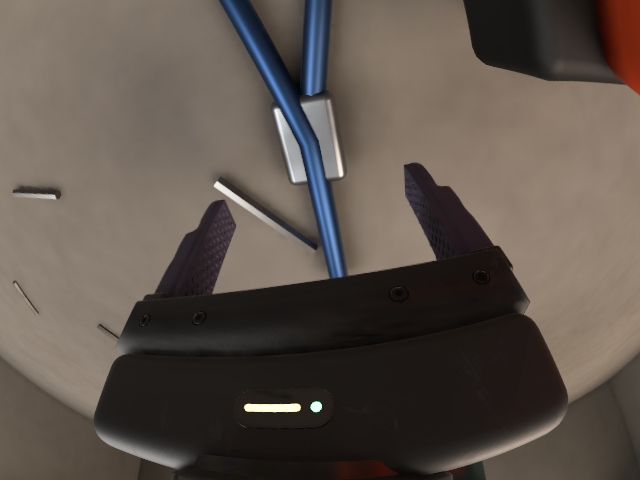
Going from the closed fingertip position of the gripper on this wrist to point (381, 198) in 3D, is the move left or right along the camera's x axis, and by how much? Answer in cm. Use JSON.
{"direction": "right", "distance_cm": 5.0}

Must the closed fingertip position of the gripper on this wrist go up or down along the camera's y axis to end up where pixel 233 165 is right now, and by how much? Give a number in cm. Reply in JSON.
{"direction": "up", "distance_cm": 2.9}

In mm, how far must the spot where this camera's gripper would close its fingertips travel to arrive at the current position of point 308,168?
26

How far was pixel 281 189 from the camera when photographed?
199 millimetres

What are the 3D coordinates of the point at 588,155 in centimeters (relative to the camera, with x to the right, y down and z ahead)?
(26.1, -8.2, 16.8)

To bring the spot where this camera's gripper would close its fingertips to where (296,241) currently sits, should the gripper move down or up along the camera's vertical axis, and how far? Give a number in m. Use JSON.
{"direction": "down", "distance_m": 0.026}

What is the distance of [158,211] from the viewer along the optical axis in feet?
0.681

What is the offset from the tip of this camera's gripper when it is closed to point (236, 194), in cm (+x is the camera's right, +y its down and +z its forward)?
(-5.7, -0.8, 4.1)

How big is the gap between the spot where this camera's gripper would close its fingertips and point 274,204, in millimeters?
65

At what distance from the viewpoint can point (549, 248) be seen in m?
0.241

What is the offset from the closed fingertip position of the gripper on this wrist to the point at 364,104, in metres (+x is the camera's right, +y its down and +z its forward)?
(0.032, -0.062, 0.010)

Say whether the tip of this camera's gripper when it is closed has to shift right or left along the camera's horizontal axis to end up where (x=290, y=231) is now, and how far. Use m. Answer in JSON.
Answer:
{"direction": "left", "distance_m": 0.020}

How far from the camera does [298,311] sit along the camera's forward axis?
0.203 ft

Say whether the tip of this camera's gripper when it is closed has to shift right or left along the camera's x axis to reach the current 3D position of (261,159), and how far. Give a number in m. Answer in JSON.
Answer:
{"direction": "left", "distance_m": 0.038}

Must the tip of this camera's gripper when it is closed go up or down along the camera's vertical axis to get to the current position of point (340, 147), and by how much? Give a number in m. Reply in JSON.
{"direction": "up", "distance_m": 0.032}

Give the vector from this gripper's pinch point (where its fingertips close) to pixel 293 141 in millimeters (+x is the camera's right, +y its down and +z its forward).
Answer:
(-13, -35, 9)

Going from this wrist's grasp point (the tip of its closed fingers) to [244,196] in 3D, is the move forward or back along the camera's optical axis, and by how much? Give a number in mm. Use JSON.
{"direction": "forward", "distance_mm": 44}

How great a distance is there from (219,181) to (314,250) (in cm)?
9.3
